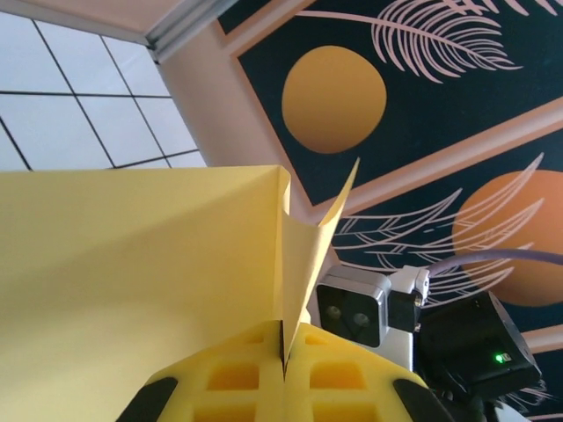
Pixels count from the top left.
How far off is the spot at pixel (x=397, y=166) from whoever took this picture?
595 millimetres
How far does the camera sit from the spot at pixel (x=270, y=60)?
615 millimetres
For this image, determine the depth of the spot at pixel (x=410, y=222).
612 millimetres
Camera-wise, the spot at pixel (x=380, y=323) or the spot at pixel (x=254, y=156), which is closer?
the spot at pixel (x=380, y=323)
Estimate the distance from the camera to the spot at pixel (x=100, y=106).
450 millimetres
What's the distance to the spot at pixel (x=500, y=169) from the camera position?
543 millimetres
